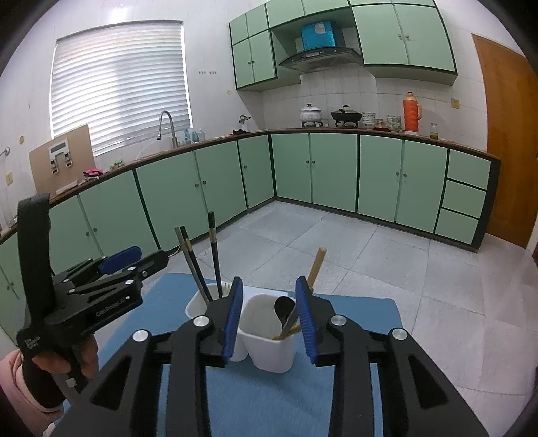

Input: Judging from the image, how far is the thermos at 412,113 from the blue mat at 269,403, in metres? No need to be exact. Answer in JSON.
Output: {"answer_m": 1.8}
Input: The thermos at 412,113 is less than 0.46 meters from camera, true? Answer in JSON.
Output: {"answer": false}
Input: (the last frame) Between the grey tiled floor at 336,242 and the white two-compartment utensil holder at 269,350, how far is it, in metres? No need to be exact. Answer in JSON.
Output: {"answer_m": 1.4}
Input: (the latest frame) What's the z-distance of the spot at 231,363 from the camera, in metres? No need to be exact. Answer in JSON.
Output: {"answer_m": 0.3}
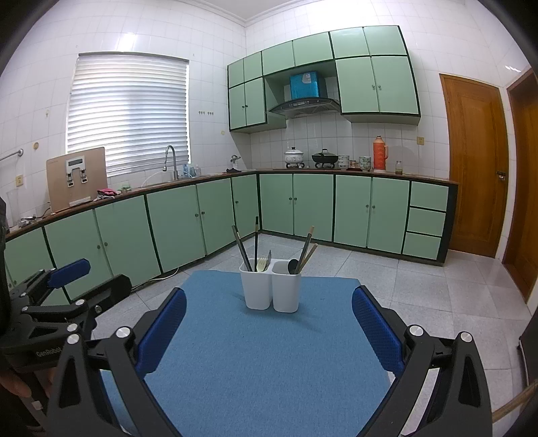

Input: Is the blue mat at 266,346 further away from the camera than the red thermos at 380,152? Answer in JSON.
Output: {"answer": false}
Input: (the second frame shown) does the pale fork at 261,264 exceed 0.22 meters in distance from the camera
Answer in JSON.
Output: {"answer": true}
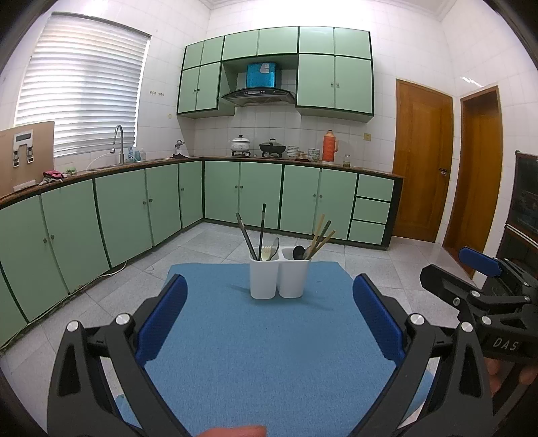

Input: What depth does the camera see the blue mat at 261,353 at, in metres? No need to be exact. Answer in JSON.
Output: {"answer_m": 0.4}
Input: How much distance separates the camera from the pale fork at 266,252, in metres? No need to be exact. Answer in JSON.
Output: {"answer_m": 0.5}
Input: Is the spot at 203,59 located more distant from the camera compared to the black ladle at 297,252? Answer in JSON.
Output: {"answer": true}
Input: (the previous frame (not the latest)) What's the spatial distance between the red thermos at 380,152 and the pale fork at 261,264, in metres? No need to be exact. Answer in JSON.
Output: {"answer_m": 1.7}
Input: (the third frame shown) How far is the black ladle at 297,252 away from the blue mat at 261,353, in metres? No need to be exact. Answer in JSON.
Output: {"answer_m": 0.3}
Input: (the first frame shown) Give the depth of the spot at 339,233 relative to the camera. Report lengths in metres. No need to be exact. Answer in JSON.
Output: {"answer_m": 1.6}
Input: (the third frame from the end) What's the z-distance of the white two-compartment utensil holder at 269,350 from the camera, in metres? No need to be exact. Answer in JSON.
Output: {"answer_m": 0.2}
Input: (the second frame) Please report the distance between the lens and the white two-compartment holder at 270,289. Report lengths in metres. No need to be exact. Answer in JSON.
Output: {"answer_m": 0.5}
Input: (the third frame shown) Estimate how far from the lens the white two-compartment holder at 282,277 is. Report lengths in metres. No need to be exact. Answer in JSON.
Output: {"answer_m": 0.5}
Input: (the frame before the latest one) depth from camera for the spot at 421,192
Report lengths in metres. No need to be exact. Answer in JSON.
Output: {"answer_m": 1.4}
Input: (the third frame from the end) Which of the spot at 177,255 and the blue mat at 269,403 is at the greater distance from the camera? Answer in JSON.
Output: {"answer": "spot at 177,255"}
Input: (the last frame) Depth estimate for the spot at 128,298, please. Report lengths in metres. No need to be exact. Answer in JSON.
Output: {"answer_m": 1.0}
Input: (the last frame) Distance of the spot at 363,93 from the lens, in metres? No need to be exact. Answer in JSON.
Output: {"answer_m": 1.6}
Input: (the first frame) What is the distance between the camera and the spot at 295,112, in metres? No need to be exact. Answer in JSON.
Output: {"answer_m": 2.3}
